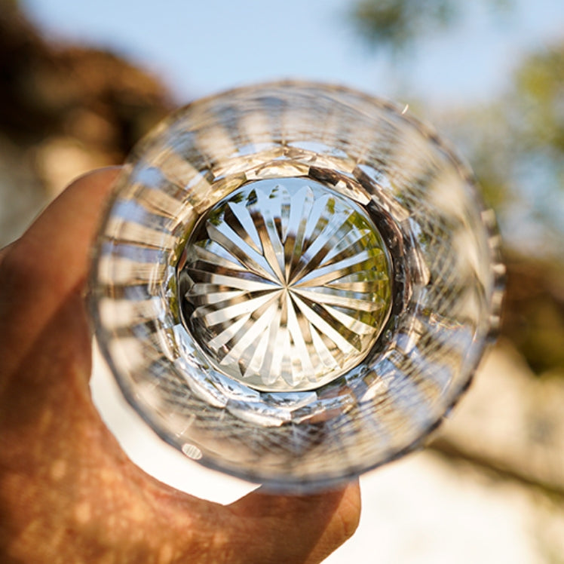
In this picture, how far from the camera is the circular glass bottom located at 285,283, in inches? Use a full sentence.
The circular glass bottom located at 285,283 appears at a camera distance of 8.2 in.
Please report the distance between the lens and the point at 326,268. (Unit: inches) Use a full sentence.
The z-distance from the camera to the point at 326,268 is 8.2 in.
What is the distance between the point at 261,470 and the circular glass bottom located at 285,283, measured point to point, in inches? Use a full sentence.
The segment joining the point at 261,470 and the circular glass bottom located at 285,283 has a length of 2.3 in.
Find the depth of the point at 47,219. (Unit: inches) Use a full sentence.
The z-distance from the camera to the point at 47,219 is 6.8 in.
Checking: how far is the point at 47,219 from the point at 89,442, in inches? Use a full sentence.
The point at 89,442 lies at a distance from the point at 47,219 of about 1.8 in.
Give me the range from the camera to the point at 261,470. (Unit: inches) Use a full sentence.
The image puts the point at 261,470 at a depth of 6.4 in.
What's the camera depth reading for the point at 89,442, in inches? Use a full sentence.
Looking through the camera, the point at 89,442 is about 6.7 in away.
